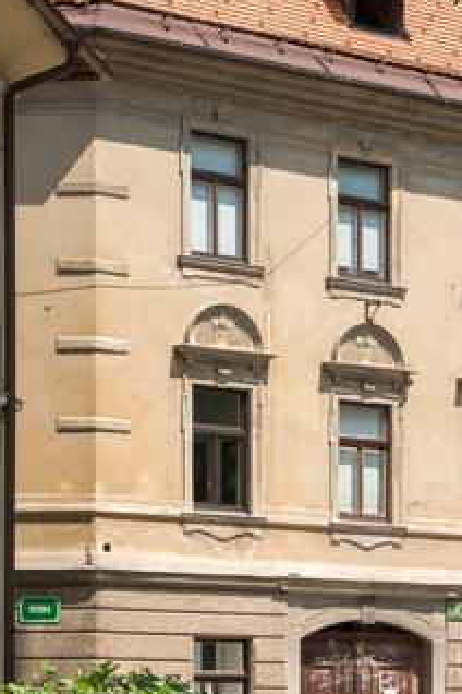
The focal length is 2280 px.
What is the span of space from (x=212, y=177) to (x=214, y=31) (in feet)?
6.13

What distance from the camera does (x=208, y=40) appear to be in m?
29.0

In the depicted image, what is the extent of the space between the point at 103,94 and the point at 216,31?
1840 millimetres

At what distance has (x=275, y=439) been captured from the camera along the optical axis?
96.9 feet

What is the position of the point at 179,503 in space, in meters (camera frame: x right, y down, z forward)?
(-0.64, 1.95, 28.57)

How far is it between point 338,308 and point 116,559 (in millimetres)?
4758

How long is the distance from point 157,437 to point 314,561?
2.92 meters

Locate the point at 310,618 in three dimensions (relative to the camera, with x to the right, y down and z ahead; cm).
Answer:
(104, 354, 2973)

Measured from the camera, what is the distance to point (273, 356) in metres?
29.6

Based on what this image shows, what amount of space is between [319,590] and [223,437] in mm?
2415

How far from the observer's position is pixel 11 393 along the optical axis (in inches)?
843

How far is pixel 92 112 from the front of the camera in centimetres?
2842

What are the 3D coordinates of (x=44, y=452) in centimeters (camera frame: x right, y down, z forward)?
(-227, 129, 2802)

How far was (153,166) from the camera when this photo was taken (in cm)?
2877

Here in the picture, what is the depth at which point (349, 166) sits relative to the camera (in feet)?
101

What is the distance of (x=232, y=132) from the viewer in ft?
97.1

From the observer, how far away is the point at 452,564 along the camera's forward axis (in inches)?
1218

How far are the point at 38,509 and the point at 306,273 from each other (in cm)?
485
